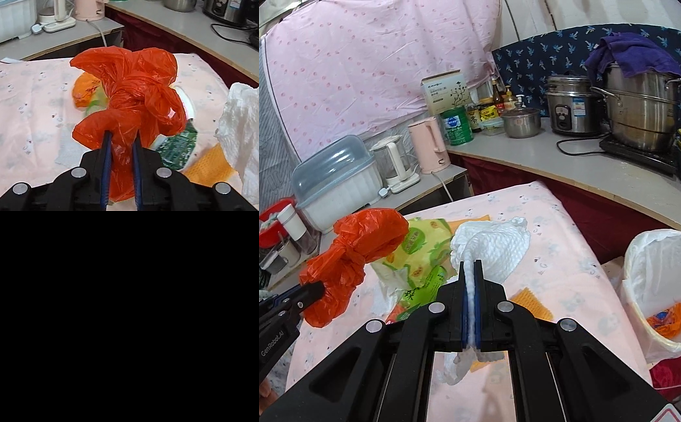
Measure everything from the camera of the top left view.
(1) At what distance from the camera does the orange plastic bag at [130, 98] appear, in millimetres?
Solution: Close to 139 millimetres.
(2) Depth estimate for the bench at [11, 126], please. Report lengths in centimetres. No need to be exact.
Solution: The depth is 34 centimetres.
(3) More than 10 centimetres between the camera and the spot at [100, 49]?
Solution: Yes
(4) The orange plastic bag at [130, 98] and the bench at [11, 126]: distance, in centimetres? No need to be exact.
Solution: About 32 centimetres.
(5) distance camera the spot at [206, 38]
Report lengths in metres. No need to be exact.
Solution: It's roughly 0.63 metres from the lens.
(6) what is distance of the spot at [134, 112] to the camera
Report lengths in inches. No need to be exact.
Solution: 5 inches.
